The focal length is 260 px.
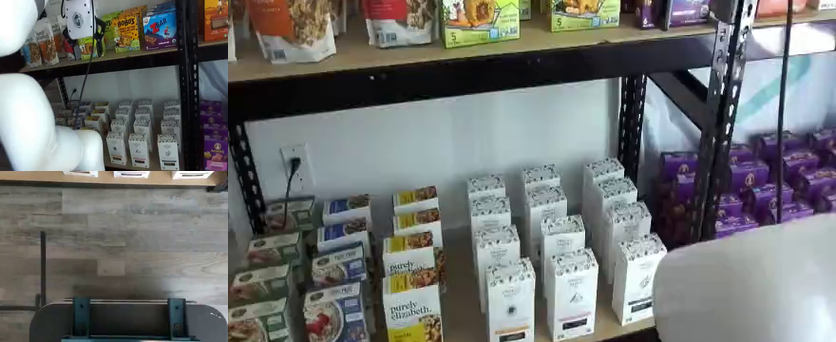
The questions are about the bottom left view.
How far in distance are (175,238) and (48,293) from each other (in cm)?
52.7

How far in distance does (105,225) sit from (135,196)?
161 mm

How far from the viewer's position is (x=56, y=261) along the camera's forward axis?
989 mm

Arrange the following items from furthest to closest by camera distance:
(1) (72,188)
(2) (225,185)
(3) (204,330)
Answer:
1. (1) (72,188)
2. (2) (225,185)
3. (3) (204,330)

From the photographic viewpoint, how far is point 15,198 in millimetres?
996

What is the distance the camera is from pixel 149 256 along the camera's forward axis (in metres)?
0.995

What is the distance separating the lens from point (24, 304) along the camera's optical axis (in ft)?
3.206

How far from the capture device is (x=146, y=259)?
3.261 ft

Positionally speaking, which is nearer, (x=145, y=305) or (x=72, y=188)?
(x=145, y=305)

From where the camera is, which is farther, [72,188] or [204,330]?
[72,188]

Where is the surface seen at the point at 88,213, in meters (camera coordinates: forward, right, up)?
(1.001, -0.097, 0.166)

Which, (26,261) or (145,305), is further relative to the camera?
(26,261)

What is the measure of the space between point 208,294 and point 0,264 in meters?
0.792

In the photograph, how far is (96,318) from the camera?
24.24 inches

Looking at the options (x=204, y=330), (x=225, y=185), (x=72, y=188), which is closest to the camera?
(x=204, y=330)

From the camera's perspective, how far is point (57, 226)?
0.995 m

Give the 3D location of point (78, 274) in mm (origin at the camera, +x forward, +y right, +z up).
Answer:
(988, -134, -68)

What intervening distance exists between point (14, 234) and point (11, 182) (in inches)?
7.33

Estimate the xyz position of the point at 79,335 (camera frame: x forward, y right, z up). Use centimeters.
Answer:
(56.1, -7.6, -17.0)

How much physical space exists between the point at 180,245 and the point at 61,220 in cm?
46.0

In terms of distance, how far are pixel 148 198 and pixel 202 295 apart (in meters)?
0.421

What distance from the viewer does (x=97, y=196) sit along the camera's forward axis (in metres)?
1.006

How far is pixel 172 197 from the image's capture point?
1.013m
